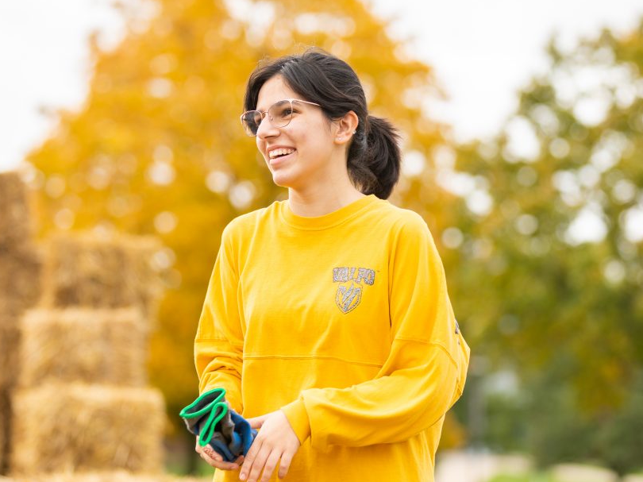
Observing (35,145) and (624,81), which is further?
(624,81)

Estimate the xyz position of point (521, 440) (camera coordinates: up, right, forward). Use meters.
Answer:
(-11.07, 11.09, 59.01)

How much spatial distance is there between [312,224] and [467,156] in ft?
67.1

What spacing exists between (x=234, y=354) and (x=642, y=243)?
21.0 meters

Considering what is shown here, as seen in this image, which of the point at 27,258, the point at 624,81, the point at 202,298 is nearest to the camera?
the point at 27,258

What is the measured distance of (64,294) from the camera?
31.5 ft

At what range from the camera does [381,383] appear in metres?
2.39

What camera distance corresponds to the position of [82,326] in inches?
356

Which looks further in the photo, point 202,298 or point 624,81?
point 624,81

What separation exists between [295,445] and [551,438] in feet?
140

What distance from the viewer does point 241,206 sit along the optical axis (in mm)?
17646

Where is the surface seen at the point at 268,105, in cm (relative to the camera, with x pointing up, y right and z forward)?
(34, -13, 263)

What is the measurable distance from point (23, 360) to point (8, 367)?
6.8 inches

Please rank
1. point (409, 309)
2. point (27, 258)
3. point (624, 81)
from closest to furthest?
point (409, 309) < point (27, 258) < point (624, 81)

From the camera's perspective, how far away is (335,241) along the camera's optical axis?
2.60 m

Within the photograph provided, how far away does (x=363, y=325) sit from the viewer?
2.49 meters

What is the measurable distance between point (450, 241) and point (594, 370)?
450 cm

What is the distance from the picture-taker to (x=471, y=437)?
180ft

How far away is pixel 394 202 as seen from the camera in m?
17.3

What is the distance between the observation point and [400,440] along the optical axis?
7.94 feet

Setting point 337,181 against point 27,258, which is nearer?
point 337,181

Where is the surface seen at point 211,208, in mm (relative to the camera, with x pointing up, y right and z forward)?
(522, -1763, 16959)

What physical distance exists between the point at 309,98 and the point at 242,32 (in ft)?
52.7
